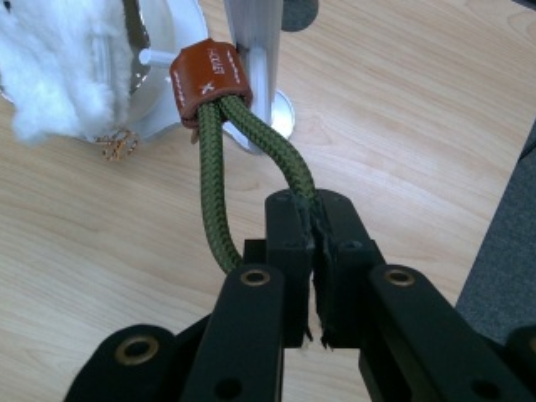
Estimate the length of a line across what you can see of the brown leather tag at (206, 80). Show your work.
Real size ≈ 2.4 cm
Edge pixels: (174, 94), (239, 67)
Apparent size = sqrt((239 - 174)^2 + (94 - 67)^2) = 70 px
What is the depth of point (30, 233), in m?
0.328
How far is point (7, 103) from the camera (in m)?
0.324
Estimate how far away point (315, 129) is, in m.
0.332
